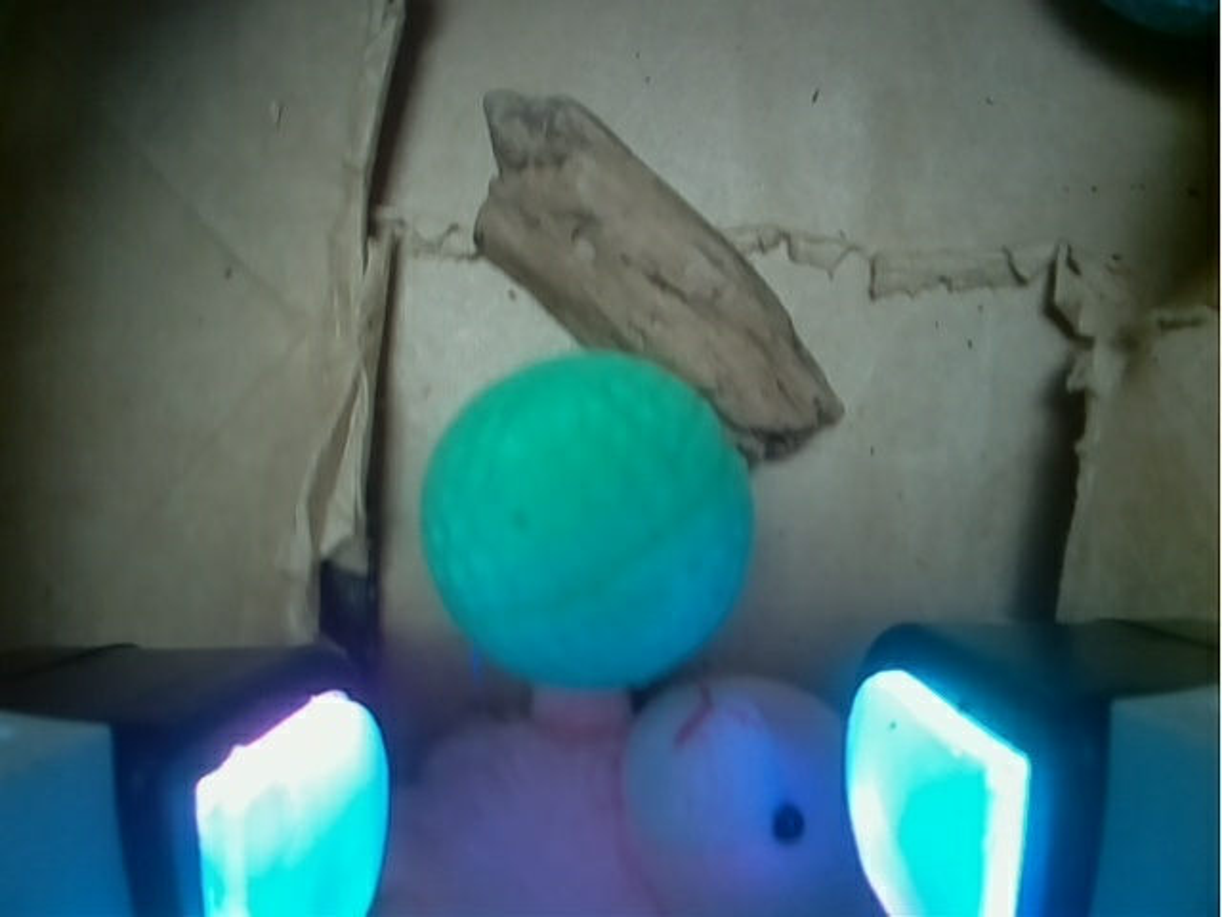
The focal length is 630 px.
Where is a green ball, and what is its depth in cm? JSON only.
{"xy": [587, 495], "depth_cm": 5.9}
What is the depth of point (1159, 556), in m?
0.084
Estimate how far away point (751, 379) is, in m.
0.080
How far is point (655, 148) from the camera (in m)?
0.093
